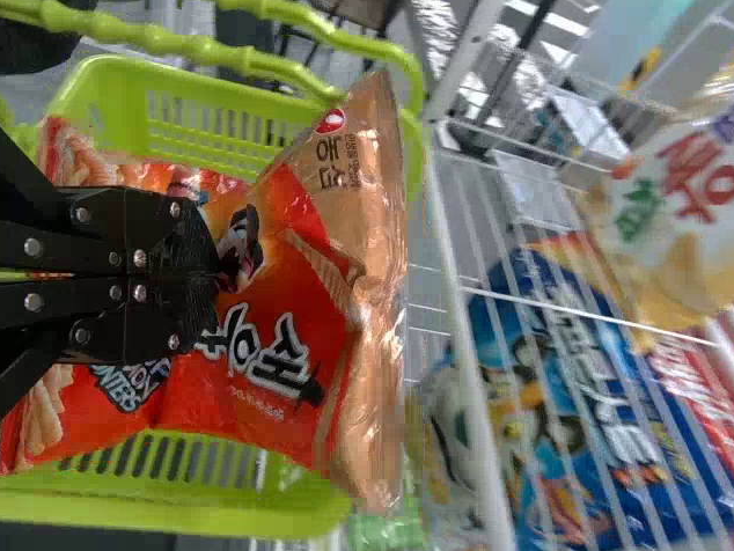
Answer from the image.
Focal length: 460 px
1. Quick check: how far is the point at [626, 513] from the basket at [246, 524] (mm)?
approx. 268 millimeters
